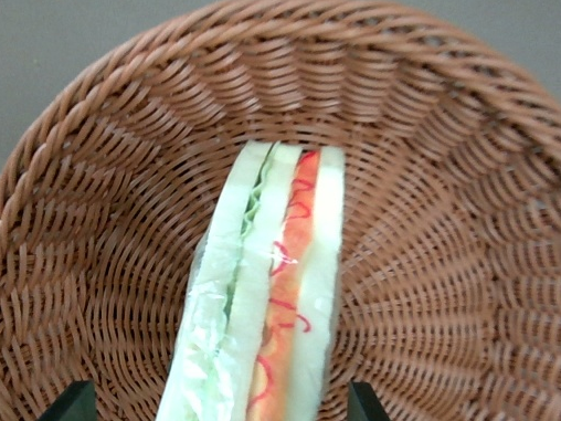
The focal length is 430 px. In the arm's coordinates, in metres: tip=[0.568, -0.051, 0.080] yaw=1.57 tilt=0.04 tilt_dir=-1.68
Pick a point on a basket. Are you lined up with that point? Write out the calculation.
Basket: pixel (473, 266)
Spot straight below the gripper: (225, 388)
Error right in the picture ≈ 0.122 m
Error up in the picture ≈ 0.033 m
Picture right, in the arm's axes = (cos(yaw), sin(yaw)) = (cos(1.57), sin(1.57)) = (0.001, 1.000)
Picture up, in the arm's axes = (-sin(yaw), cos(yaw)) = (-1.000, 0.001)
Move = error right · picture right + error up · picture up = 0.122 · (0.001, 1.000) + 0.033 · (-1.000, 0.001) = (-0.033, 0.122) m
Goal = tip + move = (0.568, -0.051) + (-0.033, 0.122) = (0.535, 0.071) m
Distance to move = √((-0.033)² + 0.122²) = 0.126 m
Lined up (within 0.02 m)? 0.126 ≥ 0.02, so no
